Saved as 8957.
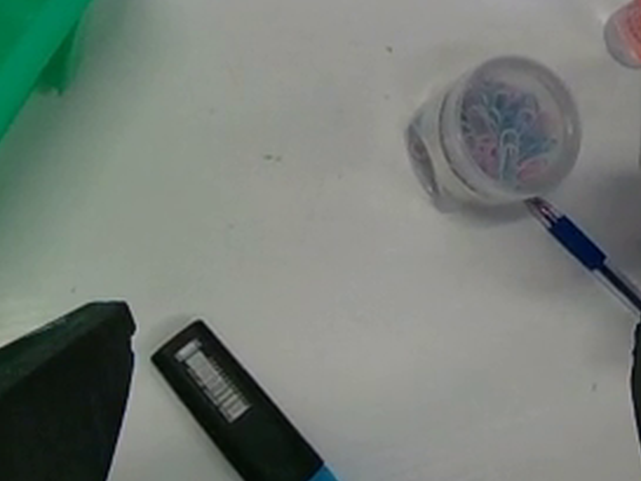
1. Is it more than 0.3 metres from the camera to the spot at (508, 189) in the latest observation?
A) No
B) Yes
B) Yes
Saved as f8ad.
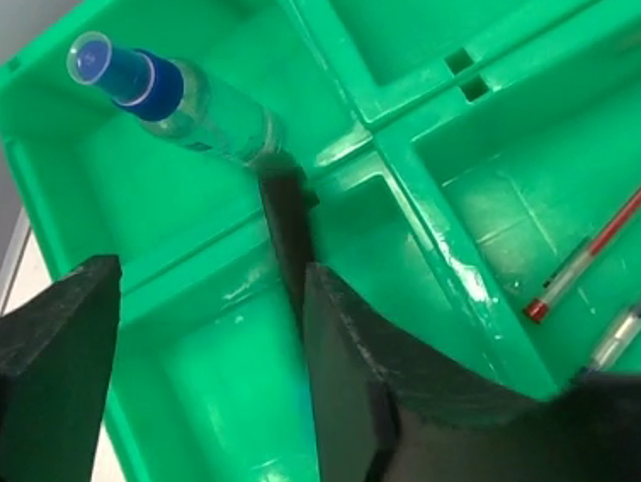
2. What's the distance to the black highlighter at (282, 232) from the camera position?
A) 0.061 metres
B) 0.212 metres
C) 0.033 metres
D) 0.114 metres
B) 0.212 metres
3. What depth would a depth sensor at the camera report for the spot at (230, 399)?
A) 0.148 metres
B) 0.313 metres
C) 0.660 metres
B) 0.313 metres
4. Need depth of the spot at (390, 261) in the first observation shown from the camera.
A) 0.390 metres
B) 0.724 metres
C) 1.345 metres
A) 0.390 metres
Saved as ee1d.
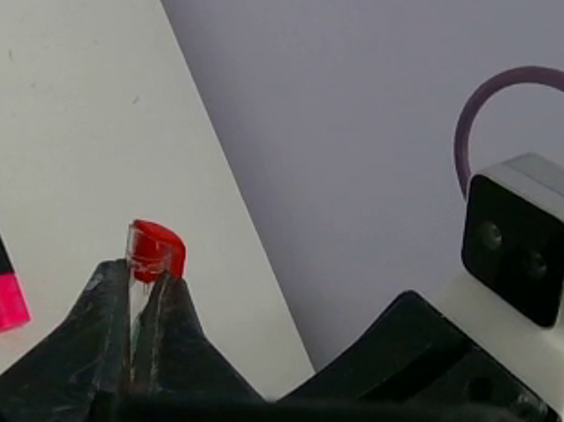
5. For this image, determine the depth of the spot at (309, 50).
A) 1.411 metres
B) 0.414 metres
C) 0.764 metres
C) 0.764 metres
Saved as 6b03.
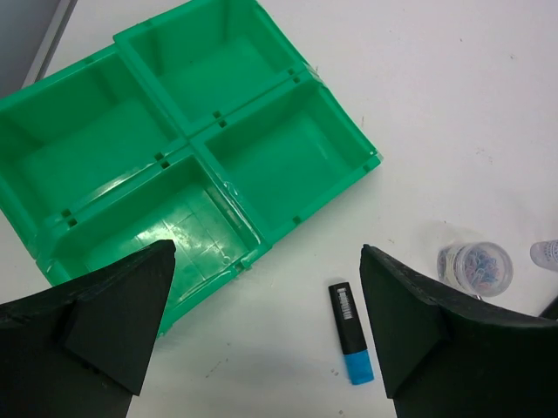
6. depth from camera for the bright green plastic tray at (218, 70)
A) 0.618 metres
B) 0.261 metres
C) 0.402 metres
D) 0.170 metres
C) 0.402 metres
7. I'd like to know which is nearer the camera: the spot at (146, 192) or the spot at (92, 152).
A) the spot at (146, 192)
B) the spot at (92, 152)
A) the spot at (146, 192)
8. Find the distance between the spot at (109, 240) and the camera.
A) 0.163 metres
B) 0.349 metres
B) 0.349 metres
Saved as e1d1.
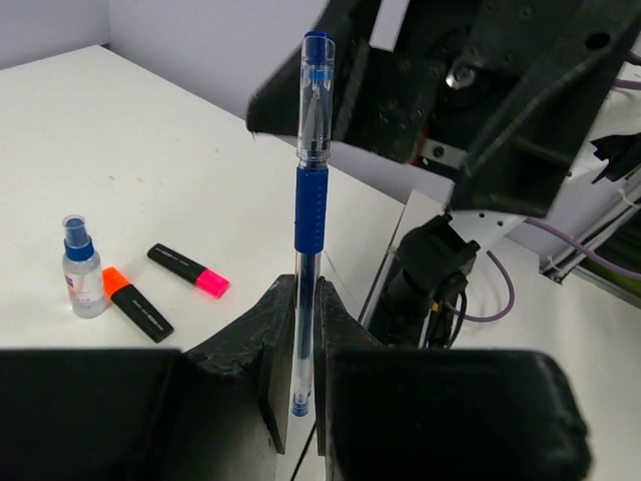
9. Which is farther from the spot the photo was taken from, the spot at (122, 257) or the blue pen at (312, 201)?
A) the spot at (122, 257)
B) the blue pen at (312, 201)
A) the spot at (122, 257)
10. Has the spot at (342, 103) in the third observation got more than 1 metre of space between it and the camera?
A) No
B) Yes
A) No
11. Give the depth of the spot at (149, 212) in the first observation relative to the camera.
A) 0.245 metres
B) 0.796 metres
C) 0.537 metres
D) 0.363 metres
D) 0.363 metres
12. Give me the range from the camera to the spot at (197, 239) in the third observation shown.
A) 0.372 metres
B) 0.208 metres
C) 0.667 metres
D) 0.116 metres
C) 0.667 metres
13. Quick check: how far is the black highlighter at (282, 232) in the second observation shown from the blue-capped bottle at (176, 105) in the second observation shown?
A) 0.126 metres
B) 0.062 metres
B) 0.062 metres
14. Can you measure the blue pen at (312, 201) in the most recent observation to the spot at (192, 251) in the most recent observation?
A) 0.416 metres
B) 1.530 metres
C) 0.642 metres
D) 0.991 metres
A) 0.416 metres
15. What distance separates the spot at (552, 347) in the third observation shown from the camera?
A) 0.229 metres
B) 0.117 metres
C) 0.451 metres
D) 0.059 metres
A) 0.229 metres
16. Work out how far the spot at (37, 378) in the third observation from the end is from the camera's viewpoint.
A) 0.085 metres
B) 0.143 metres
A) 0.085 metres
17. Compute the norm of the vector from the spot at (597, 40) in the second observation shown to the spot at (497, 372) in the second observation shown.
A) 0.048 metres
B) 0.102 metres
B) 0.102 metres
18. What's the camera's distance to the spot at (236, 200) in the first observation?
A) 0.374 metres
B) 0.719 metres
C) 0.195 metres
A) 0.374 metres
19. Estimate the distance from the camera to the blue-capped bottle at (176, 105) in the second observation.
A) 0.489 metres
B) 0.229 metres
B) 0.229 metres
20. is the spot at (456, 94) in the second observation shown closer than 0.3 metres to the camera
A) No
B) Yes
B) Yes
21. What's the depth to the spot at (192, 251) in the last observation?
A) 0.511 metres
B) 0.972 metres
A) 0.511 metres
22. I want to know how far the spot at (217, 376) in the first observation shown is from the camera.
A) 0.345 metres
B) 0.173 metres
A) 0.345 metres
